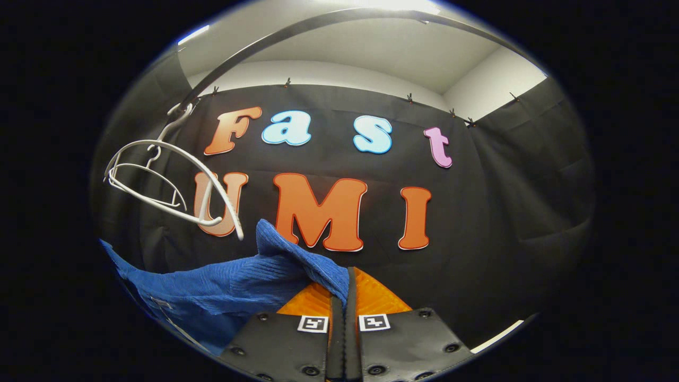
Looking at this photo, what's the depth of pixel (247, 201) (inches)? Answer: 25
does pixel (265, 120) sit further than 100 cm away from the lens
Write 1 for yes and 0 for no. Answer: 0
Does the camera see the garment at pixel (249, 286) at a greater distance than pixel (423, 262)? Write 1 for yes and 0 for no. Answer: 0
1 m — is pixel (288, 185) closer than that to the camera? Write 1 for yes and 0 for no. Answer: 1
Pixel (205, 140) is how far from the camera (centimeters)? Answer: 65
